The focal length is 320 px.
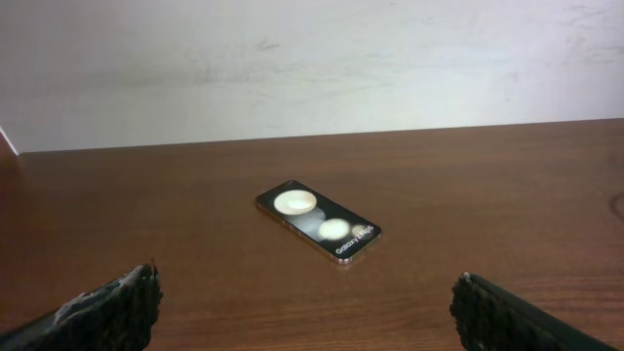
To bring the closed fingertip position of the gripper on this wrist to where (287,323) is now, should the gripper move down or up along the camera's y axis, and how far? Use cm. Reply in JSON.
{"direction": "down", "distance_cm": 9.5}

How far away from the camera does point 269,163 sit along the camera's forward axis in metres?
0.541

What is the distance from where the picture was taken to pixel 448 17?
20.92 inches

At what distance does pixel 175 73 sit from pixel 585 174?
26.64 inches

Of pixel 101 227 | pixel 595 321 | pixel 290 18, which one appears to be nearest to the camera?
pixel 595 321

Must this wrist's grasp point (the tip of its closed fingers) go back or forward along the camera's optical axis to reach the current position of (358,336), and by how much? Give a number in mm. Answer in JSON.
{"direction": "forward", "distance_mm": 168}

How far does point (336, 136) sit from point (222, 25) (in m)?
0.280

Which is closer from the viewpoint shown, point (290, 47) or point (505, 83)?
point (290, 47)

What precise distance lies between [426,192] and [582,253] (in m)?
0.178

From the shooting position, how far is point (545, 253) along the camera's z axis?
0.331 m

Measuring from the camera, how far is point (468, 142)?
0.572m

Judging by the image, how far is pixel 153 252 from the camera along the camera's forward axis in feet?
1.194

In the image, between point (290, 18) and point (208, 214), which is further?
point (290, 18)

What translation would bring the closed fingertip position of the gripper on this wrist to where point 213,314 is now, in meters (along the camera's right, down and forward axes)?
(-0.090, 0.093, 0.194)

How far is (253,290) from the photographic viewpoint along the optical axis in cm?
31.1

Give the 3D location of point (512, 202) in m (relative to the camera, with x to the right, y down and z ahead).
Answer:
(0.261, 0.034, 0.412)

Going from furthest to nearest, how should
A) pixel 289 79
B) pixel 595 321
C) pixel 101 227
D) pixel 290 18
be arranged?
pixel 289 79 > pixel 290 18 > pixel 101 227 > pixel 595 321

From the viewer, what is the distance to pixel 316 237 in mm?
366

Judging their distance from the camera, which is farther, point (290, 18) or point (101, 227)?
point (290, 18)

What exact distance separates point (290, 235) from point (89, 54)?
47.2 centimetres

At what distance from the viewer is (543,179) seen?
45.4 cm

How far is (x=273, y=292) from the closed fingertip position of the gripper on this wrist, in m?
0.229

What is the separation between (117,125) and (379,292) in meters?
0.564

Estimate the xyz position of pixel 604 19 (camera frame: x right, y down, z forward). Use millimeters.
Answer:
(505, -272, 543)

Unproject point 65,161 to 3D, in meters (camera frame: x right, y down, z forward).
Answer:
(-0.460, -0.028, 0.583)

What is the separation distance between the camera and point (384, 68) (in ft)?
1.873

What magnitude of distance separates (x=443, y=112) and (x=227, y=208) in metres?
0.448
